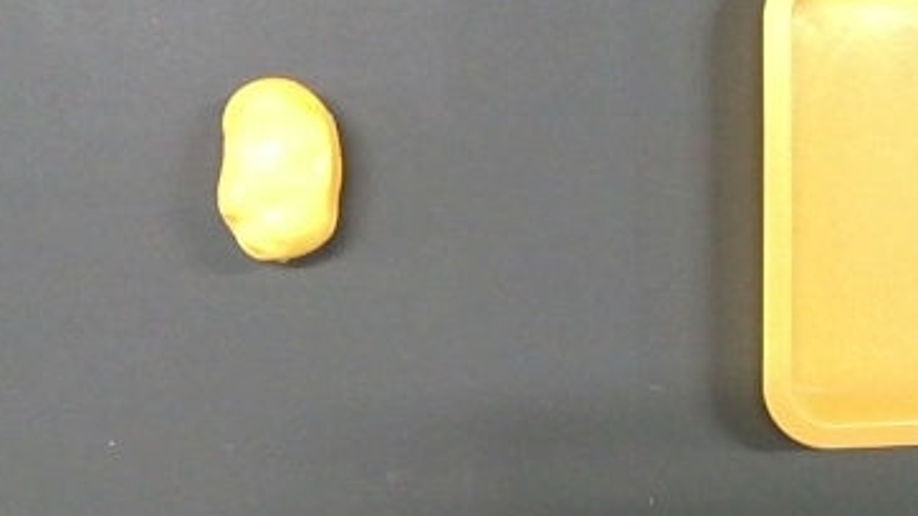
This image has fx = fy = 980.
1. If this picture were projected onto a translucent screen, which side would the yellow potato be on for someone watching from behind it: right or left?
right
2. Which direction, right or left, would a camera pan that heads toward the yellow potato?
left
